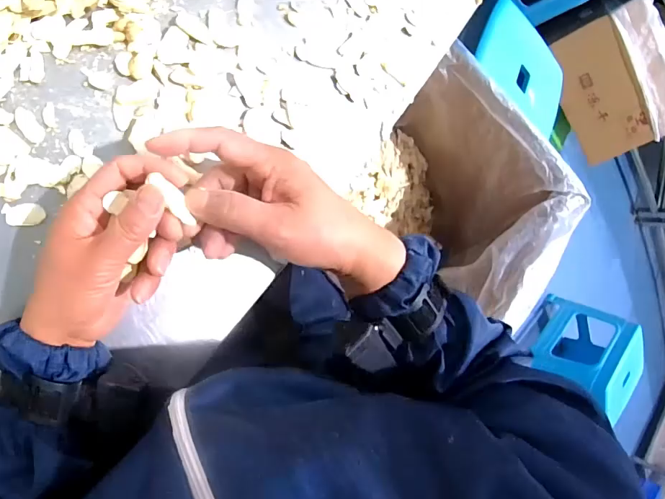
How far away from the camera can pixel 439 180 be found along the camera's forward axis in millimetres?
907

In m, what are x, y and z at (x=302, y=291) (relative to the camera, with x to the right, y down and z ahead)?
(-0.030, 0.043, 0.456)

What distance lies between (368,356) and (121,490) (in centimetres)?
19.0

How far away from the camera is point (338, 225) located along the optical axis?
28.9cm

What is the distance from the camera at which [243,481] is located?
18.8cm

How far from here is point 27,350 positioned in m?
0.227

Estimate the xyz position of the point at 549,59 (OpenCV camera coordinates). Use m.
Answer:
(0.540, -0.433, 0.889)

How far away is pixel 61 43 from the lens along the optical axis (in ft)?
0.916

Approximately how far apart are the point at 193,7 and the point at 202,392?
0.313 metres

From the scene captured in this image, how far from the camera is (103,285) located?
0.242m

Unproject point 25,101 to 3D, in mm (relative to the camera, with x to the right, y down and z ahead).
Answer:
(-230, -122, 272)

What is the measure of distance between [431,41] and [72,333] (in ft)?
1.478

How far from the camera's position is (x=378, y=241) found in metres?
0.308

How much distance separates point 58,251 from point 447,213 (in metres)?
0.856

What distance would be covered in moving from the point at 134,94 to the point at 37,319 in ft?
0.618

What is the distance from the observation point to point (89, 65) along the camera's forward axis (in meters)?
0.295

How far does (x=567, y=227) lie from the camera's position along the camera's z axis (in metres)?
0.644
